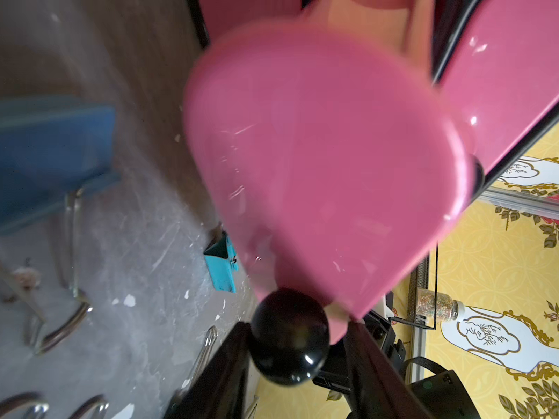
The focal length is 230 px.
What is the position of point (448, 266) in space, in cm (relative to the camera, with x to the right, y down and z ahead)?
(54.1, 17.1, 71.5)

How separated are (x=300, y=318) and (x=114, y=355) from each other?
10.4 cm

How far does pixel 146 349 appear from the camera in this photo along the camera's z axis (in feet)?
0.48

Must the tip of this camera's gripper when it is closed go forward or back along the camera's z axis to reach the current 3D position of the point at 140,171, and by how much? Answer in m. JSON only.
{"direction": "forward", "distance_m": 0.017}

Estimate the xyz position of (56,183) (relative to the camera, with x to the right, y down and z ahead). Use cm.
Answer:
(-6.2, -0.7, 6.9)

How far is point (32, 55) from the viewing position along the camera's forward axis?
0.07 metres

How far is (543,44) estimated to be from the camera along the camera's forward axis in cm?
7.9

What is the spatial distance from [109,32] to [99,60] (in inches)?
0.41

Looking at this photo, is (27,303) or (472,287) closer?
(27,303)

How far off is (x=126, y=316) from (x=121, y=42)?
116mm

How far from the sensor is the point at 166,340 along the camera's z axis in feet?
0.54

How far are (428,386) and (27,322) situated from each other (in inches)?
13.85

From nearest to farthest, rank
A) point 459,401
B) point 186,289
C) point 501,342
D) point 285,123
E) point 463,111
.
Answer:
point 285,123 < point 463,111 < point 186,289 < point 459,401 < point 501,342

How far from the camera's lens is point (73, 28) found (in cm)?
7.6

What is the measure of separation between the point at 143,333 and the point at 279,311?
102mm

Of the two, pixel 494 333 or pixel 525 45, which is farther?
pixel 494 333

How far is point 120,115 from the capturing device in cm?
9.8

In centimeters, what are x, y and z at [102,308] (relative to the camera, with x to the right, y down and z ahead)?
(-7.8, 4.1, 11.2)

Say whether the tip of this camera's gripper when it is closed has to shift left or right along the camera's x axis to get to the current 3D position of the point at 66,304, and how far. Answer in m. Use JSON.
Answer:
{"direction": "left", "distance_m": 0.087}

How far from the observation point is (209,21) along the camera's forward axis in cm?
11.6

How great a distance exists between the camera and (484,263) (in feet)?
2.31

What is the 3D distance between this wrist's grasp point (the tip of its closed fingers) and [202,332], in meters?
0.15

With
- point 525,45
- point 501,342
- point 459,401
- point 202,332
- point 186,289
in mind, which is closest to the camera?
point 525,45

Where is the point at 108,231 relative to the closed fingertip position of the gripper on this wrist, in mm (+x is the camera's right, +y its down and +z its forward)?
(-79, -39, 9)

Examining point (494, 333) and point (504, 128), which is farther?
point (494, 333)

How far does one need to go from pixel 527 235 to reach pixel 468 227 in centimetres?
18.4

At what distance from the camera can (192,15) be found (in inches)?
4.74
